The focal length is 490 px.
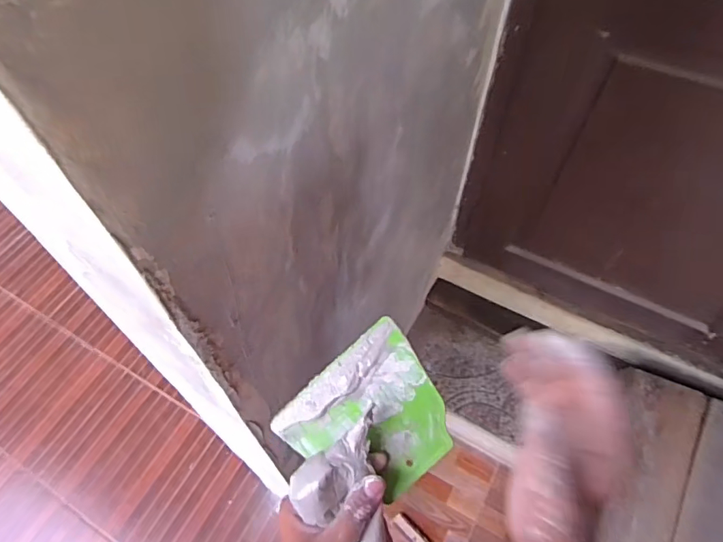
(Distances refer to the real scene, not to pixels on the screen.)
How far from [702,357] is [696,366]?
0.121 feet

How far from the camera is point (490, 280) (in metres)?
1.52

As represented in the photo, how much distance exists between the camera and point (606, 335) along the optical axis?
4.783ft

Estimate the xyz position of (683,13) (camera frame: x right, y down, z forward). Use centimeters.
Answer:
(59.7, -48.0, 95.4)

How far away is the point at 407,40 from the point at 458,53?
210 millimetres

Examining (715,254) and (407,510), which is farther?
(407,510)

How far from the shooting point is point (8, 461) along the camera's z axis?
1.51 meters

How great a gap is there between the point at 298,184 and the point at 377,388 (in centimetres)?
19.5

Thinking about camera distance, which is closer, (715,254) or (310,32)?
(310,32)

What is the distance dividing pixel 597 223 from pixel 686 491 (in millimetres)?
712

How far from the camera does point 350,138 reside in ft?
1.72

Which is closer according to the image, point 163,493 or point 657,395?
point 657,395

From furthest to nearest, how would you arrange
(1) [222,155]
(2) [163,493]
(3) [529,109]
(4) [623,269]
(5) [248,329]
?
(2) [163,493]
(4) [623,269]
(3) [529,109]
(5) [248,329]
(1) [222,155]

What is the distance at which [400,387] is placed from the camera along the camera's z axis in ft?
1.27

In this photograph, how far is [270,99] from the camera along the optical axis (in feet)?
1.17

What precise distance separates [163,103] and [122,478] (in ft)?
5.13

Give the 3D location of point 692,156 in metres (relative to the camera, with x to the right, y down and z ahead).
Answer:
(0.698, -0.243, 1.085)

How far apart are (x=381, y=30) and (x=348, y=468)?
400mm

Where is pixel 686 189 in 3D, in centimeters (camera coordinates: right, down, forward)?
(71.0, -17.9, 112.4)

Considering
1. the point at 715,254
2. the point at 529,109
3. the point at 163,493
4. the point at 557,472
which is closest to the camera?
the point at 557,472

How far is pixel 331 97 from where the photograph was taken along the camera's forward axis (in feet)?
1.44

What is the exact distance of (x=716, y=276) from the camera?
1.17 meters

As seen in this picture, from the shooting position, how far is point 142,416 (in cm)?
155.0
